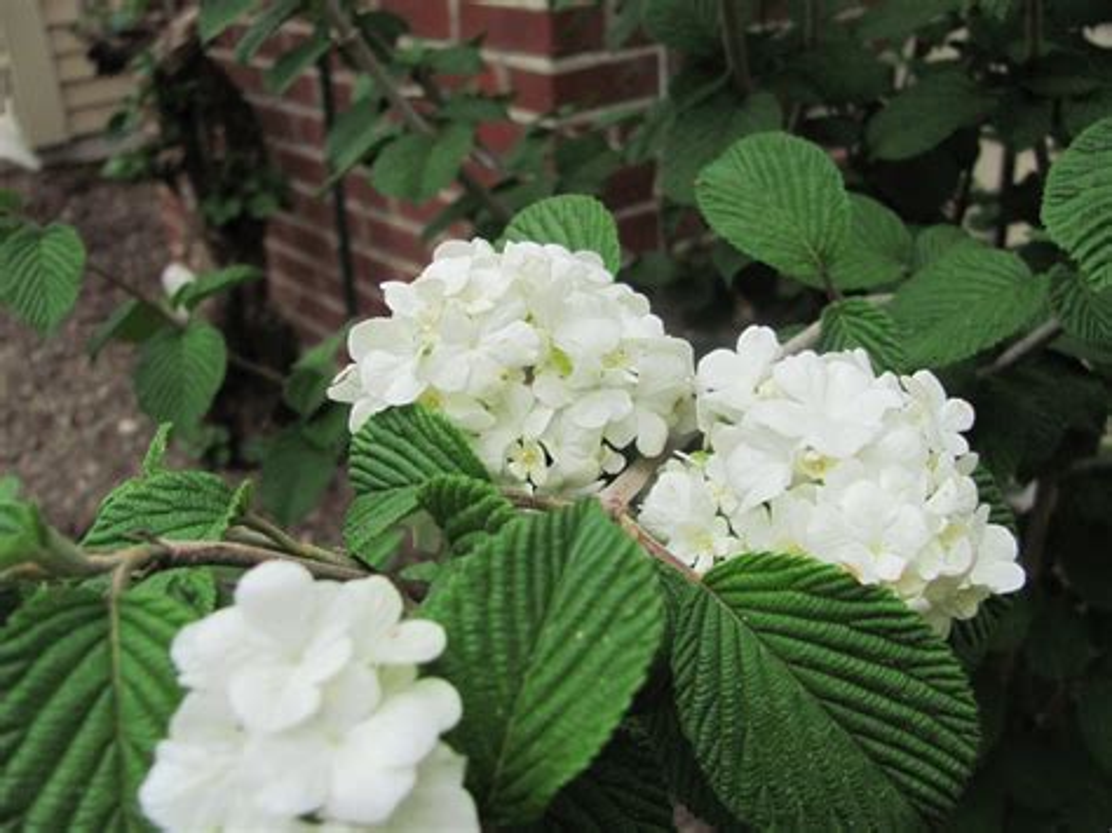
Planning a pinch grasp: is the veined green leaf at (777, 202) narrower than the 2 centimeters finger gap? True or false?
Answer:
False
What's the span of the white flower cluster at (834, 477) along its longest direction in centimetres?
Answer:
7.5
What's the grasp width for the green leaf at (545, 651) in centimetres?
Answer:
4.3
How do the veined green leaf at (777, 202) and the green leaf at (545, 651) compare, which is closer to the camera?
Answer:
green leaf
